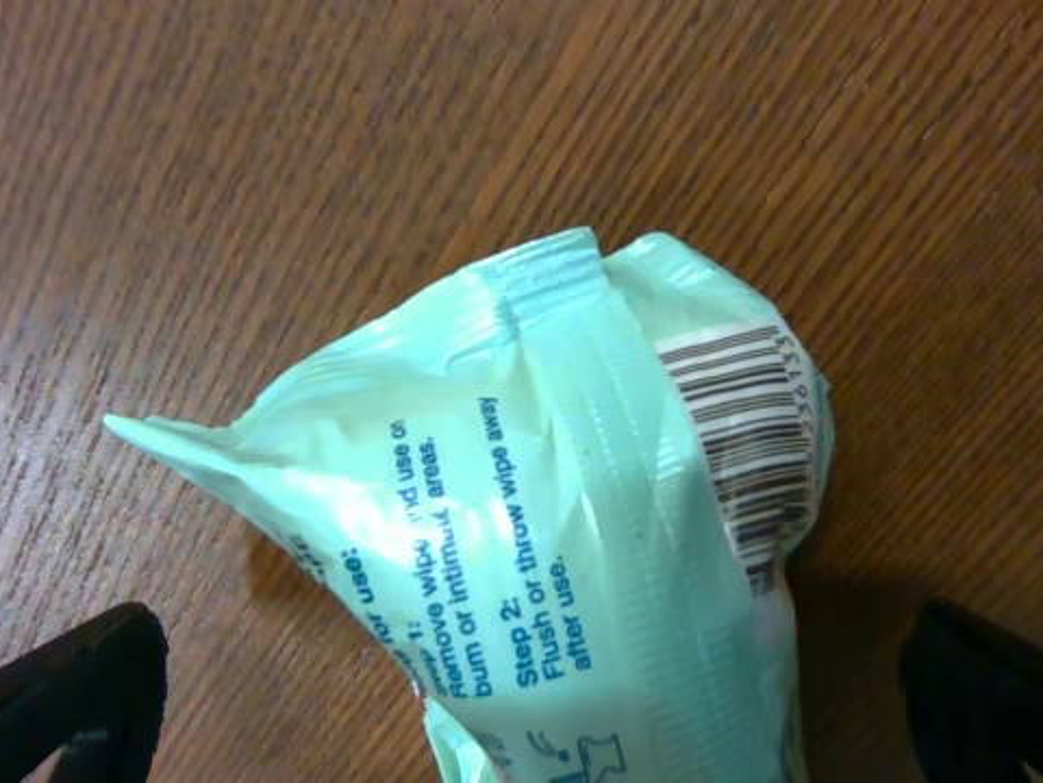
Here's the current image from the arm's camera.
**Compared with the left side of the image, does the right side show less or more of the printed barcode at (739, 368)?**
more

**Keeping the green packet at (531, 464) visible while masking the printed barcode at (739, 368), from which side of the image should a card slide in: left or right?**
right

